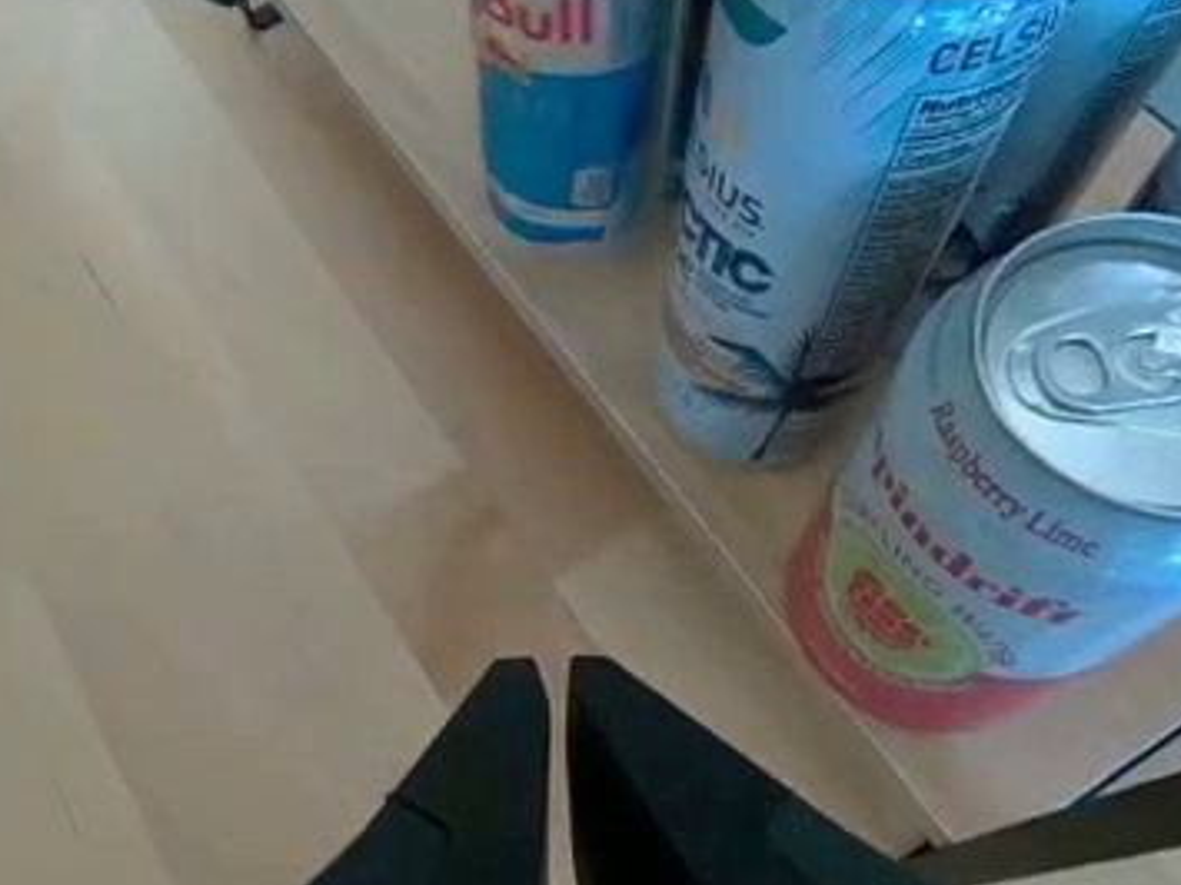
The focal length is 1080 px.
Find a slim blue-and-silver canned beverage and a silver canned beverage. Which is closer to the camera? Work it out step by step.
Slim blue-and-silver canned beverage: at (573, 8), depth ≈ 24.3 cm
Silver canned beverage: at (1079, 480), depth ≈ 15.8 cm
Comparison: 15.8 < 24.3
Answer: silver canned beverage
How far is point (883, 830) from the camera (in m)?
0.298
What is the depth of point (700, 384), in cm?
26.9
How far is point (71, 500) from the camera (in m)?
0.360
